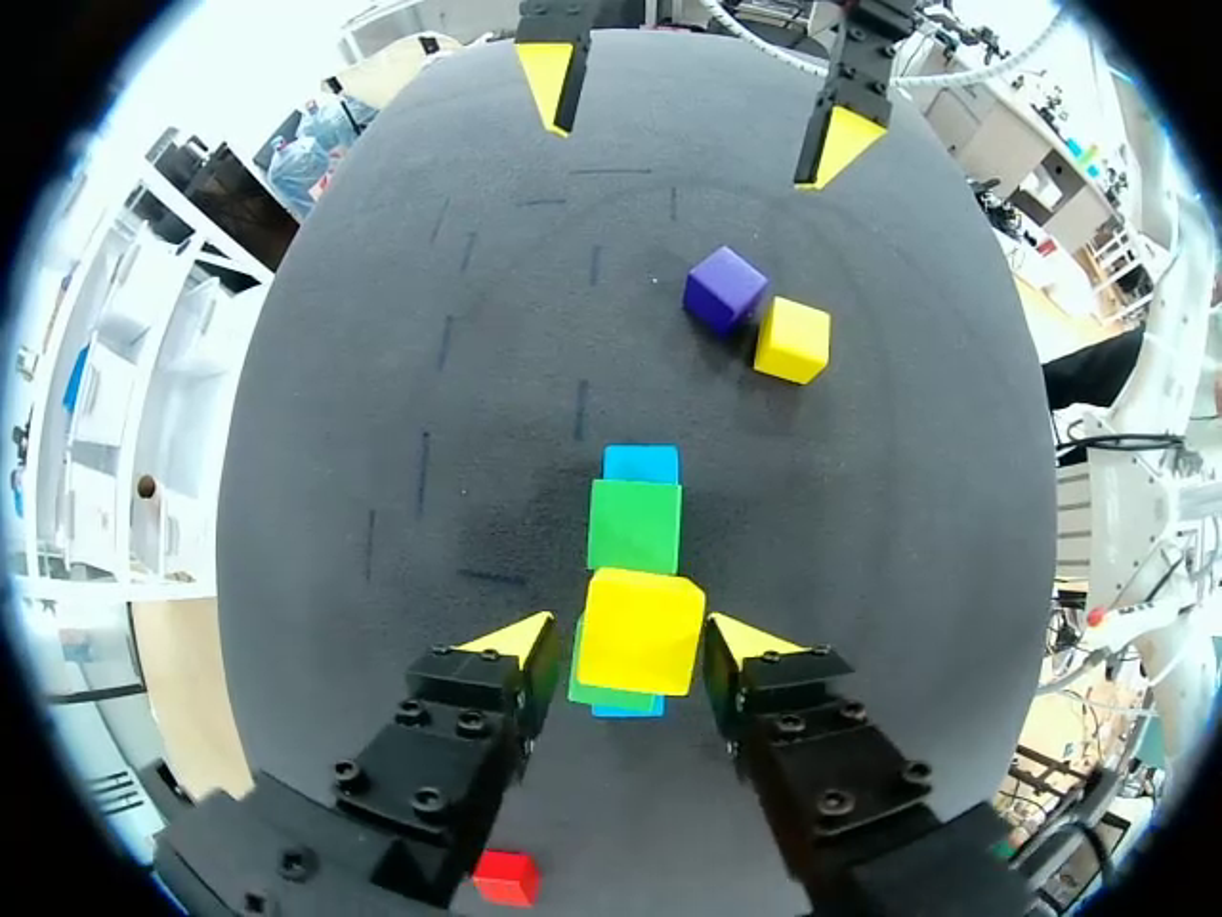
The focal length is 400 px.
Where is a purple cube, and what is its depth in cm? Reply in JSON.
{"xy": [722, 291], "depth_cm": 17.7}
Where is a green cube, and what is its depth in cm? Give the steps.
Location: (634, 514)
Edge pixels: (591, 523), (678, 530)
Size in pixels = √((678 − 591)² + (530 − 523)²) = 87 px
Physical size ≈ 2.9 cm
Distance = focal length × physical size ÷ size in pixels = 400 × 2.9 ÷ 87 = 13.3 cm
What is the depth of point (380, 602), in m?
0.183
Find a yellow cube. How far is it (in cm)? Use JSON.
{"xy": [642, 616], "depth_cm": 10.0}
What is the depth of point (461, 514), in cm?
19.1
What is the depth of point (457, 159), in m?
0.236
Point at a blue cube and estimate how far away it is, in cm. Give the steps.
Location: (625, 463)
Edge pixels: (604, 465), (678, 465)
Size in pixels = 678 − 604 = 74 px
Physical size ≈ 3.0 cm
Distance = focal length × physical size ÷ size in pixels = 400 × 3.0 ÷ 74 = 16.2 cm
